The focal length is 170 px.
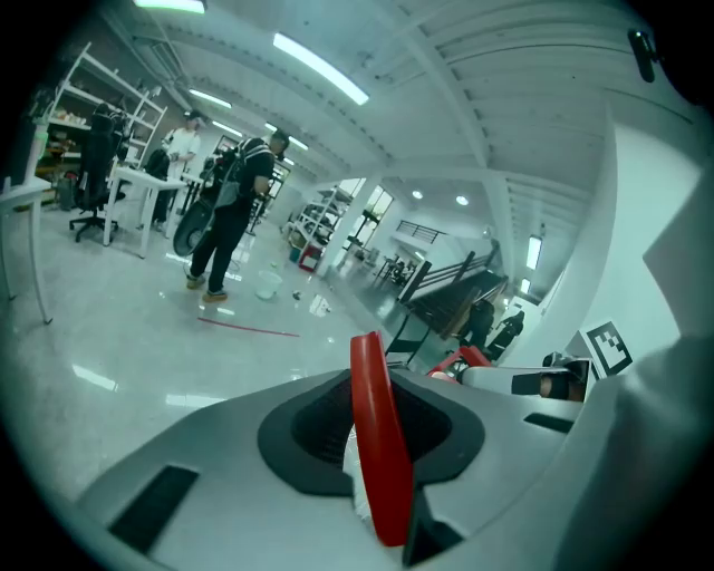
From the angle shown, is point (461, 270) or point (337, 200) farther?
point (461, 270)

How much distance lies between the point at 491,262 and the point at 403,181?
498.4 cm

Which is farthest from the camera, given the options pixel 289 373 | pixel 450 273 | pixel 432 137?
pixel 450 273

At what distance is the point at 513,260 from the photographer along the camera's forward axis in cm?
338.2

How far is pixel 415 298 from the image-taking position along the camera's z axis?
4.553m

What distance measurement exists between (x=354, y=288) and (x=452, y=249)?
3238mm

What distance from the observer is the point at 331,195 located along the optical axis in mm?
3296

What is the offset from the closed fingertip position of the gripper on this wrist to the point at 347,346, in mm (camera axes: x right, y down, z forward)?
(-195, 609, 1815)

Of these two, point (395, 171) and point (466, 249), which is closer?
point (395, 171)

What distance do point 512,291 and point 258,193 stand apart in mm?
6610

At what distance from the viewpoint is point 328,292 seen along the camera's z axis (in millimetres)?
3135

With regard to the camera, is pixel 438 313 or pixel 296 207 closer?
pixel 438 313

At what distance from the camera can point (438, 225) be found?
5.967m

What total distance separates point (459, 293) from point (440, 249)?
62.98 inches

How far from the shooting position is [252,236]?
11.481ft

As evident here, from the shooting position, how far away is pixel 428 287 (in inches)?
184.65

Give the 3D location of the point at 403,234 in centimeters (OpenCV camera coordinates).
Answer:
(154.8, -214.7, 637.5)

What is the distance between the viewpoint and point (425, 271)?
4168mm

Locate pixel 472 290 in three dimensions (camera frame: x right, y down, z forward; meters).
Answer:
(2.216, 0.017, 3.131)

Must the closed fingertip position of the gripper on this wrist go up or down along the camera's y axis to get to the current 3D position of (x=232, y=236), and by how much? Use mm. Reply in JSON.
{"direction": "up", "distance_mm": 475}

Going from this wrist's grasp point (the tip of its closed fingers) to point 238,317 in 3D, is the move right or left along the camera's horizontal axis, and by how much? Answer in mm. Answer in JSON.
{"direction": "left", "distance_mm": 1122}

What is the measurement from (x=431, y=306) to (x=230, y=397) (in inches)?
174.25

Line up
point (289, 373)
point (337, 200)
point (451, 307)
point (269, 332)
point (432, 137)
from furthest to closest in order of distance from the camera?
1. point (451, 307)
2. point (337, 200)
3. point (432, 137)
4. point (269, 332)
5. point (289, 373)

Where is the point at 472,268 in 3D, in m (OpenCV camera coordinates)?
(3.999, -0.792, 5.627)

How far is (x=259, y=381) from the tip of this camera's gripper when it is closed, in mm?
1215

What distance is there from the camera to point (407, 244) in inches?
250.12

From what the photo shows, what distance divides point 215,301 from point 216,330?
381 millimetres
